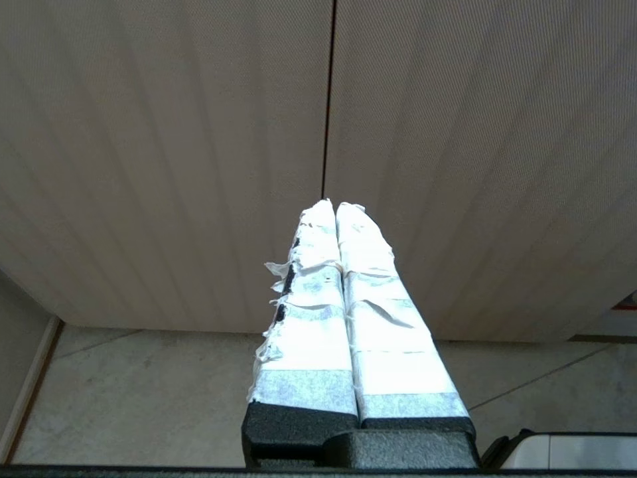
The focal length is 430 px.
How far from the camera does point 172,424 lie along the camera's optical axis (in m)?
0.684

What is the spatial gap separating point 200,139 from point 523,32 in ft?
0.815

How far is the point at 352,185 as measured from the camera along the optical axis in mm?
407

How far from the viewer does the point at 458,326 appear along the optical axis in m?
0.686

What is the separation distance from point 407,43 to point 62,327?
30.45 inches

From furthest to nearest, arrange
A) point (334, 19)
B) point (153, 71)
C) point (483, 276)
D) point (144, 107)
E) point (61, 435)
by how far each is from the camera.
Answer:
point (61, 435), point (483, 276), point (144, 107), point (153, 71), point (334, 19)

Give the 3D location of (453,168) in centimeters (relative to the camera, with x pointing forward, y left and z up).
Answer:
(38.9, -11.9, 6.3)

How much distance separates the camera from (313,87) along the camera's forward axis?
318 millimetres

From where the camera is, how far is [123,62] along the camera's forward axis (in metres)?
0.300

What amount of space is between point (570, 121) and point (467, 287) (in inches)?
11.05

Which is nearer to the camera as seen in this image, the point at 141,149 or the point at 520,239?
the point at 141,149

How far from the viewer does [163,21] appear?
0.276m

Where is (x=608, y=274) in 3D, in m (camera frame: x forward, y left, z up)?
(0.548, -0.360, -0.044)

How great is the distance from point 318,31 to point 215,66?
0.252ft

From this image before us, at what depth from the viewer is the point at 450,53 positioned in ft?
0.969

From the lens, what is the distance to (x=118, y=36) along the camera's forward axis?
285 millimetres

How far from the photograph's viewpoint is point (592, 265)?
52.7 cm

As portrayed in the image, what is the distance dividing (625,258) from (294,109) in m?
0.434

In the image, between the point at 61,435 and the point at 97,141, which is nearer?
the point at 97,141

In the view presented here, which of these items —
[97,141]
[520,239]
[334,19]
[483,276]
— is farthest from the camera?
[483,276]

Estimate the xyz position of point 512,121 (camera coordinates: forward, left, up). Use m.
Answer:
(0.345, -0.152, 0.092)

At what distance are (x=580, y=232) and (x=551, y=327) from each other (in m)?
0.270

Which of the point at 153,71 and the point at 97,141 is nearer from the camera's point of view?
the point at 153,71
